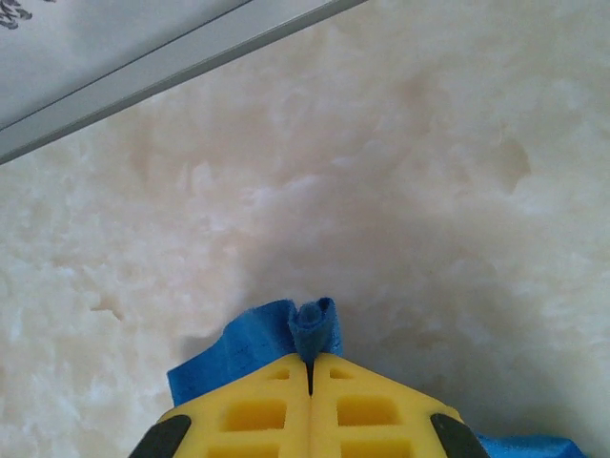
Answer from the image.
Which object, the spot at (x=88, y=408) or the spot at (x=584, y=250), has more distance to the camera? The spot at (x=88, y=408)
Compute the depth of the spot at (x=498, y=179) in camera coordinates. Approximately 0.139m
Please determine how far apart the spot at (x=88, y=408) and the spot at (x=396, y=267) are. Approximately 0.213m
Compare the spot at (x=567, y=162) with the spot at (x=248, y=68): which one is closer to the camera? The spot at (x=567, y=162)
